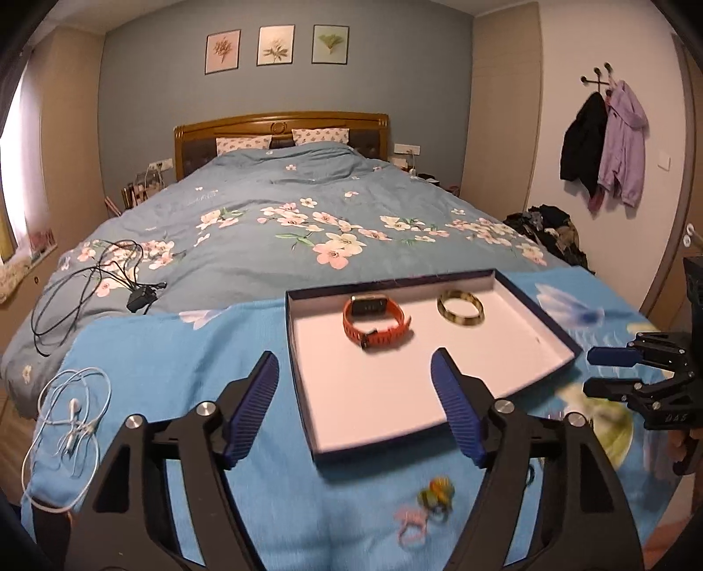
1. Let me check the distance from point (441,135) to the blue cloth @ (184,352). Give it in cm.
265.2 cm.
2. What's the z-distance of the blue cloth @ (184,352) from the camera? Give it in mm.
232 mm.
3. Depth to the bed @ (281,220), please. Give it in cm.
64.9 cm.
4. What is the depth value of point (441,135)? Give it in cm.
220.0 cm.
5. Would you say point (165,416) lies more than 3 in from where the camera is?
Yes.
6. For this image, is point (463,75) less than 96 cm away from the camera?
No.
